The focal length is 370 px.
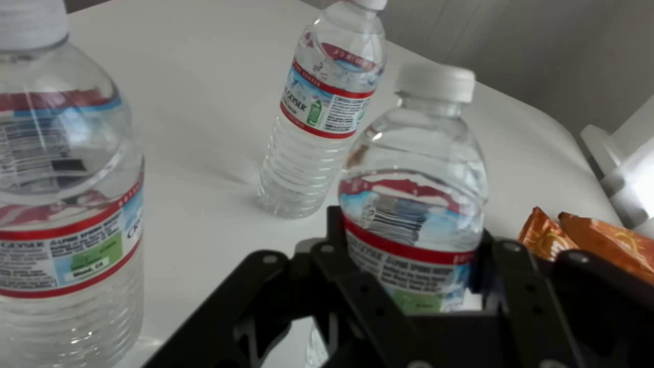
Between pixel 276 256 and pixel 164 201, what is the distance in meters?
0.220

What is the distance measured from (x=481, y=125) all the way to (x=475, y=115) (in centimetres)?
3.0

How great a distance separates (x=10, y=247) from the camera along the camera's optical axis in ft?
0.380

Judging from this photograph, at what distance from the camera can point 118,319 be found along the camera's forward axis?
0.569 ft

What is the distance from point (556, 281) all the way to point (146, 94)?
15.83 inches

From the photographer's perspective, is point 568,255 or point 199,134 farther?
point 199,134

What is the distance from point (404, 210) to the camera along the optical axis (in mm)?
129

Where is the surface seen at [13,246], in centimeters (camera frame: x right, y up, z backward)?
(-9.7, -1.8, -11.5)

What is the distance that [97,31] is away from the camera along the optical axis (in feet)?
1.475

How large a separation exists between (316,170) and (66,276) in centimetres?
18.2

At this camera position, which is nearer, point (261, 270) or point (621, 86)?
point (261, 270)

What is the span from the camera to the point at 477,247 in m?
0.132

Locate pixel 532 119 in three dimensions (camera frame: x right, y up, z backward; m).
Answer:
(0.390, 0.129, -0.720)

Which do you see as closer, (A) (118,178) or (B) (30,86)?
(B) (30,86)

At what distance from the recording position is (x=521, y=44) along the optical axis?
2.777ft

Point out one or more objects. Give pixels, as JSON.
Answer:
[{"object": "clear water bottle", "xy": [414, 204]}]

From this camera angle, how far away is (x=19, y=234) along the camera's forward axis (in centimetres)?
11.3

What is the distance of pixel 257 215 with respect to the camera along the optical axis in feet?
1.065
